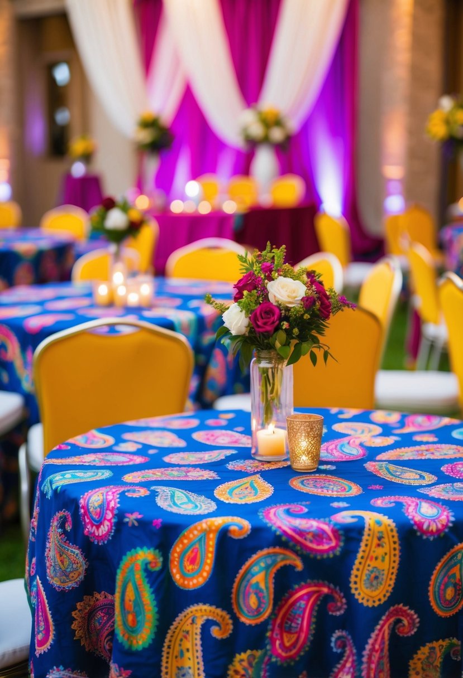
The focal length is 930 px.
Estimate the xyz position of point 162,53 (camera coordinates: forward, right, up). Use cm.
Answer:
(996, -74, 305)

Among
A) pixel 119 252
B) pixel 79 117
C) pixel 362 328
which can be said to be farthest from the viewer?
pixel 79 117

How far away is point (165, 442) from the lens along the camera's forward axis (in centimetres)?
205

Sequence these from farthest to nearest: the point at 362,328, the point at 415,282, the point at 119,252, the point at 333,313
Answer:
the point at 415,282
the point at 119,252
the point at 362,328
the point at 333,313

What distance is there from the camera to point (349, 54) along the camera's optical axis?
942 cm

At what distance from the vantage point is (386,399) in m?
3.45

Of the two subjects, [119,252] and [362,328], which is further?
[119,252]

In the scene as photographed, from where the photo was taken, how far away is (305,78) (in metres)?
8.97

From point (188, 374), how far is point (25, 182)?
10.6 metres

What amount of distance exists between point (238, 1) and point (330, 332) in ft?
26.3

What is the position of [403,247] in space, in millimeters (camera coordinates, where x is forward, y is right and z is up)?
(5762, 1060, 563)

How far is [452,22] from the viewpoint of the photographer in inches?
366

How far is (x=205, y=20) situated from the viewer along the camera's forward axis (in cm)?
884

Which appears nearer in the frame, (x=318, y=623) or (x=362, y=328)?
(x=318, y=623)

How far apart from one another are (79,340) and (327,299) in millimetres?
985

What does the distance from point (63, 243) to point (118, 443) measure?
437 centimetres

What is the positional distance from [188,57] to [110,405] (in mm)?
7103

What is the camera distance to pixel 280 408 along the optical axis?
190 cm

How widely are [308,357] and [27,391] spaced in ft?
3.51

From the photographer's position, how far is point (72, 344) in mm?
2594

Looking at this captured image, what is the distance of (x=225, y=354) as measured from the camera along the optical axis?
11.8 feet

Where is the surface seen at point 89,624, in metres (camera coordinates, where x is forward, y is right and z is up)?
(1.68, -0.26, -0.51)

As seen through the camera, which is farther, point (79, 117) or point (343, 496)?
point (79, 117)
